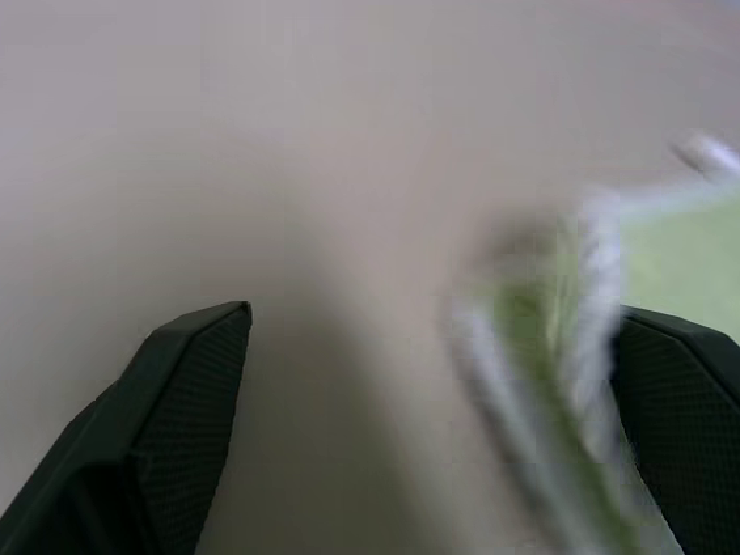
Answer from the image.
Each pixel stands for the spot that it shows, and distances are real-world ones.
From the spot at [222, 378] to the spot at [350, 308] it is 4.7 cm.
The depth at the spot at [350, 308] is 12.6 cm.
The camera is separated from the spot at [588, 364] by 9.3 cm.
